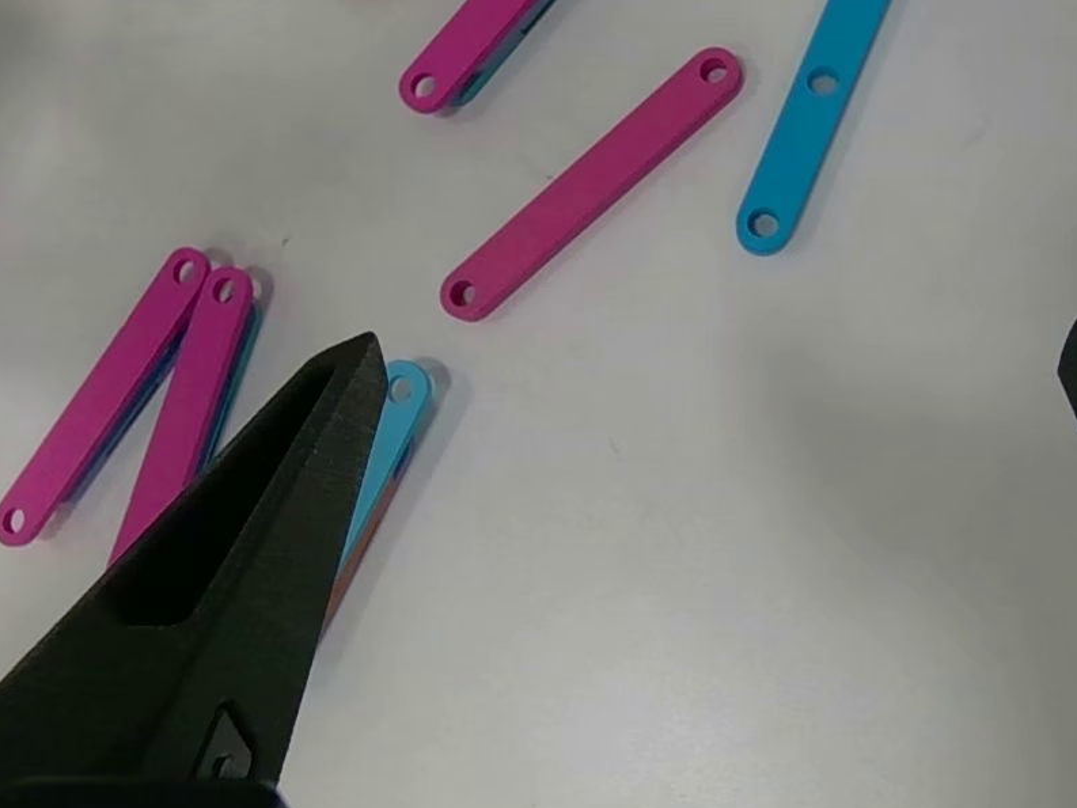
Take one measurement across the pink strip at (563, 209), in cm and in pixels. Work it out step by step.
True span ≈ 12.8 cm
Edges: (449, 311), (735, 57)
Span in the image = √((735 − 449)² + (311 − 57)²) = 383 px
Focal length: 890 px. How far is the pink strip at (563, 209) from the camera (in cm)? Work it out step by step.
Depth = focal length × true span ÷ span in the image = 890 × 12.8 ÷ 383 = 29.7 cm
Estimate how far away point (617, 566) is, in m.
0.28
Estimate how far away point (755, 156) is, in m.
0.29
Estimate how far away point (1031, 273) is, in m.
0.26
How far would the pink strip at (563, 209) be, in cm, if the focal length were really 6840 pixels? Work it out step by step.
Depth = focal length × true span ÷ span in the image = 6840 × 12.8 ÷ 383 = 228.6 cm
